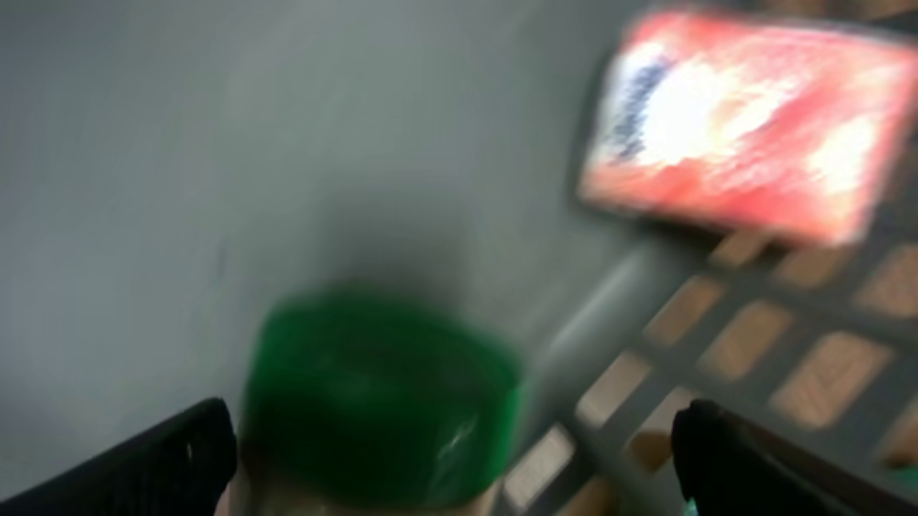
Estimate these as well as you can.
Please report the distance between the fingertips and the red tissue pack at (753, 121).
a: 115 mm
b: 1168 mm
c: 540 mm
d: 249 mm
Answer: a
